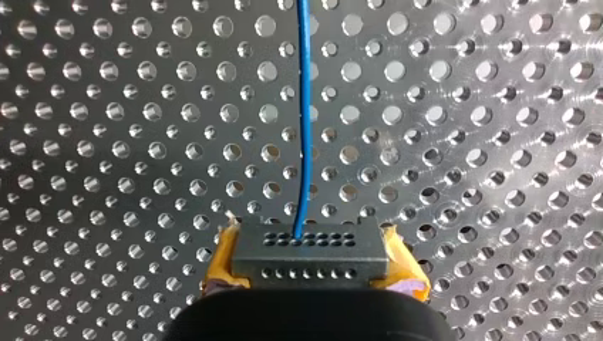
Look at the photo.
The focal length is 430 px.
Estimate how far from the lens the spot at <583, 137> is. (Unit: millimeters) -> roughly 197 millimeters
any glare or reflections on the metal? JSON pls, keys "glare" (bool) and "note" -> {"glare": true, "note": "shiny metal with bright reflections, strongest toward the right side"}
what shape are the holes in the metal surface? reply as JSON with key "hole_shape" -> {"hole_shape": "round"}
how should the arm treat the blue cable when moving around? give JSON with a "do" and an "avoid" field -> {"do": "move slowly and leave some slack in the cable", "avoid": "yanking it, bending it sharply or snagging it on the holes"}
